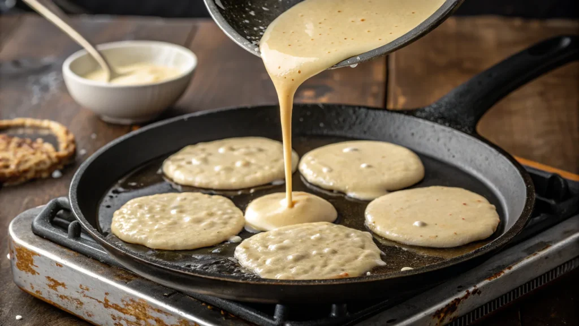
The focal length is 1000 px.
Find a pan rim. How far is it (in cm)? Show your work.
Pixel: (339, 281)
Edges: (72, 204), (527, 218)
Size in the image = √((527 - 72)² + (218 - 204)²) = 455 px
Physical size ≈ 26.0 cm
Depth = focal length · physical size / size in the image = 1000 · 26.0 / 455 = 57.1 cm
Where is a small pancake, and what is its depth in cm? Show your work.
Pixel: (309, 252)
Edges: (235, 253), (380, 251)
Size in the image = √((380 - 235)² + (253 - 251)²) = 145 px
Physical size ≈ 8.8 cm
Depth = focal length · physical size / size in the image = 1000 · 8.8 / 145 = 60.7 cm
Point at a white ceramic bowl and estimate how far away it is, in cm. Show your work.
Pixel: (129, 95)
Edges: (67, 88), (192, 72)
Size in the image = √((192 - 67)² + (88 - 72)²) = 126 px
Physical size ≈ 10.8 cm
Depth = focal length · physical size / size in the image = 1000 · 10.8 / 126 = 85.7 cm
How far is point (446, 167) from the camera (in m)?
0.741
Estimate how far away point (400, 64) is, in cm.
101.2
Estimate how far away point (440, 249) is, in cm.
63.1
